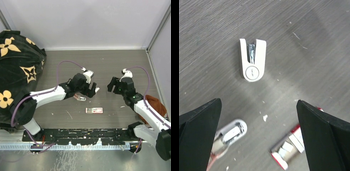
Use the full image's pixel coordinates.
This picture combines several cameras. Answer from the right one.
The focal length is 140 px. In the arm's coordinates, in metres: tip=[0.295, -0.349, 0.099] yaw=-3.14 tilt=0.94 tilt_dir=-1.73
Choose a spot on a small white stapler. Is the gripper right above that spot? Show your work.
Small white stapler: pixel (252, 60)
Spot straight below the gripper: (248, 98)
Gap right in the picture ≈ 0.002 m
Gap up in the picture ≈ 0.057 m
Picture right, in the arm's axes = (cos(yaw), sin(yaw)) = (cos(-3.14), sin(-3.14)) = (-1.000, -0.002)
Picture up, in the arm's axes = (-sin(yaw), cos(yaw)) = (0.002, -1.000)
Move = gap right · picture right + gap up · picture up = 0.002 · (-1.000, -0.002) + 0.057 · (0.002, -1.000) = (-0.002, -0.057) m
Target = tip + move = (0.295, -0.349) + (-0.002, -0.057) = (0.293, -0.406) m
Distance to move = √((-0.002)² + (-0.057)²) = 0.057 m
Lined up (within 0.02 m)? 0.057 ≥ 0.02, so no
